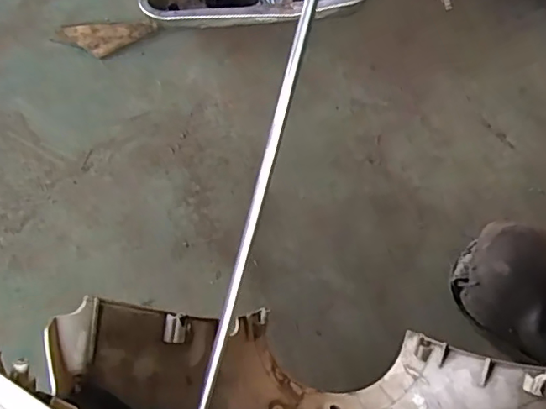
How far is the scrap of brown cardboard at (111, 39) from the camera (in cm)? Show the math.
Endpoints: (58, 33), (158, 29)
Real size ≈ 13.1 cm
Size in the image = √((158 - 58)² + (33 - 29)²) = 100 px
Focal length ≈ 520 px
Depth = focal length · real size / size in the image = 520 · 13.1 / 100 = 68.1 cm
